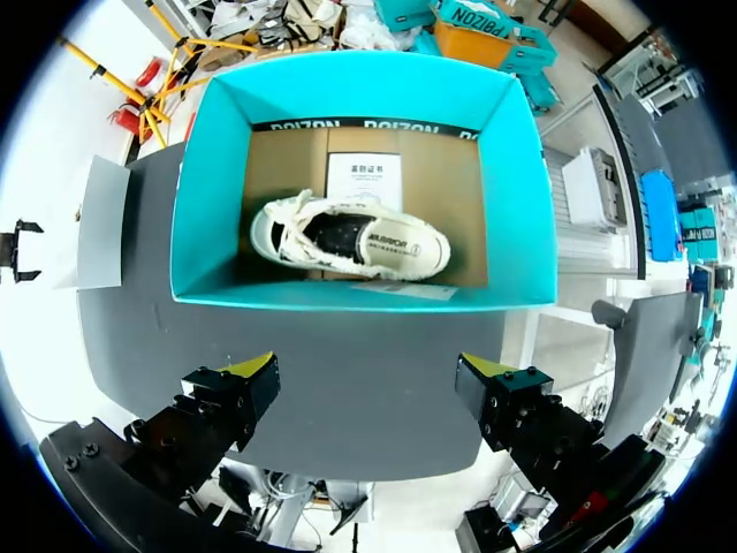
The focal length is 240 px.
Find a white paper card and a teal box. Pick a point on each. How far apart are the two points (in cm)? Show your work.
White paper card: at (364, 177), depth ≈ 34.4 cm
Teal box: at (485, 103), depth ≈ 25.2 cm
Gap in the image plane ≈ 19.7 cm
Depth gap = 34.4 − 25.2 = 9.2 cm
Total distance = √(gap in the image plane² + depth gap²) = √(19.7² + 9.2²) = 21.7 cm
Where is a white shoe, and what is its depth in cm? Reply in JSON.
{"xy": [303, 230], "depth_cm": 27.3}
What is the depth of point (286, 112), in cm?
29.4
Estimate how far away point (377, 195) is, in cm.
34.5
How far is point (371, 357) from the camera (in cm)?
35.0
